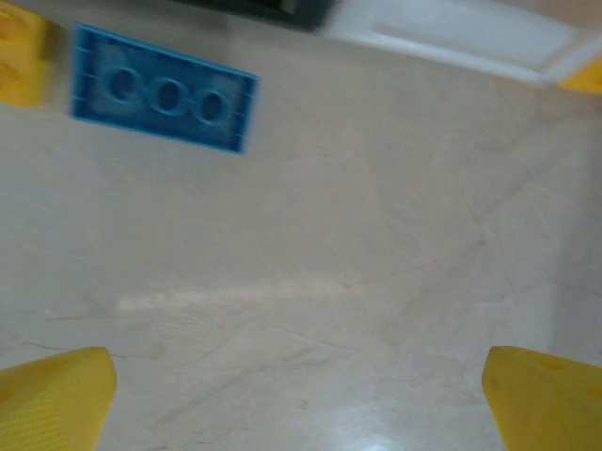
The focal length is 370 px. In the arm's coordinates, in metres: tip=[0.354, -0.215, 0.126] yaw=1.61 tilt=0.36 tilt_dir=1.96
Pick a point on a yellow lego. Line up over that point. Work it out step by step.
Yellow lego: pixel (19, 67)
Spot straight below the gripper: (228, 233)
Error right in the image ≈ -0.068 m
Error up in the image ≈ 0.076 m
Image right, in the arm's axes = (cos(yaw), sin(yaw)) = (cos(1.61), sin(1.61)) = (-0.039, 0.999)
Image up, in the arm's axes = (-sin(yaw), cos(yaw)) = (-0.999, -0.039)
Move = error right × image right + error up × image up = -0.068 × (-0.039, 0.999) + 0.076 × (-0.999, -0.039) = (-0.073, -0.071) m
New position = tip + move = (0.354, -0.215) + (-0.073, -0.071) = (0.281, -0.286) m
Distance to move = √((-0.073)² + (-0.071)²) = 0.102 m
Lined up before moving (within 0.02 m)? 0.102 ≥ 0.02, so no
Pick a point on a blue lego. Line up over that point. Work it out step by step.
Blue lego: pixel (164, 87)
Spot straight below the gripper: (228, 233)
Error right in the image ≈ -0.022 m
Error up in the image ≈ 0.069 m
Image right, in the arm's axes = (cos(yaw), sin(yaw)) = (cos(1.61), sin(1.61)) = (-0.039, 0.999)
Image up, in the arm's axes = (-sin(yaw), cos(yaw)) = (-0.999, -0.039)
Move = error right × image right + error up × image up = -0.022 × (-0.039, 0.999) + 0.069 × (-0.999, -0.039) = (-0.068, -0.025) m
New position = tip + move = (0.354, -0.215) + (-0.068, -0.025) = (0.286, -0.240) m
Distance to move = √((-0.068)² + (-0.025)²) = 0.072 m
Lined up before moving (within 0.02 m)? 0.072 ≥ 0.02, so no
